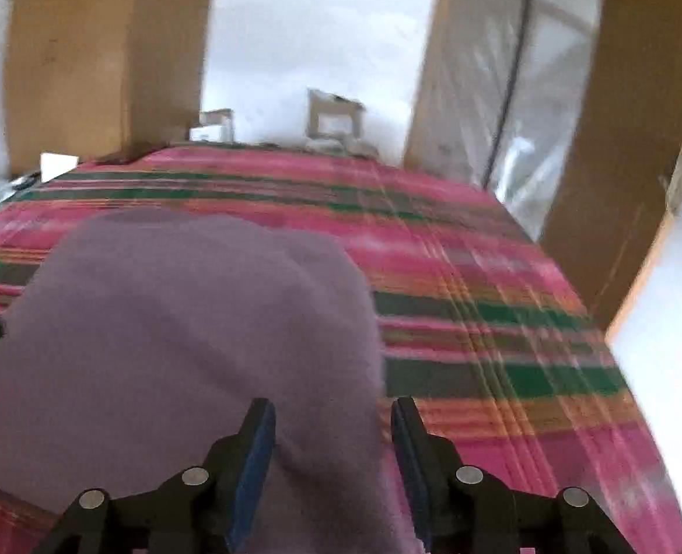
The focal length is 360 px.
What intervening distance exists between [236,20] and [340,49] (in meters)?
0.500

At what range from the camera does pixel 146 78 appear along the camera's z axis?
1.017 m

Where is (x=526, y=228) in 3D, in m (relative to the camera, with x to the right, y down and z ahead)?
(1.051, -0.297, 1.853)

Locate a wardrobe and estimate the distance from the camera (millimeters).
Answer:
(104, 58), 865 millimeters

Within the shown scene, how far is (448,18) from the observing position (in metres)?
1.158

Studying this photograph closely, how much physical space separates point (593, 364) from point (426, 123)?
1385mm

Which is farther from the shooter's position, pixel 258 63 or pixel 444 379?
pixel 258 63

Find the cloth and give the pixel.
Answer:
(175, 333)

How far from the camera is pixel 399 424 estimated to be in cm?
10.2

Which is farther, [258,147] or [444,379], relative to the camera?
[258,147]

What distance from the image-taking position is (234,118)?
1.506m

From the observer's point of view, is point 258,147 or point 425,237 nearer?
point 425,237

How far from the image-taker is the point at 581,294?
113.8 centimetres

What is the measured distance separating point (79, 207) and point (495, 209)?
0.625 m

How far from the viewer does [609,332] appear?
877mm

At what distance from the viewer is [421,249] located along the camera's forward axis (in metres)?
0.371

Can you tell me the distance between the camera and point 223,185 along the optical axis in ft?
1.512

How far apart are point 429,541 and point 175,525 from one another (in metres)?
0.053

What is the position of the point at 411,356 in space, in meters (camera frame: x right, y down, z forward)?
(0.046, 0.051, 0.228)
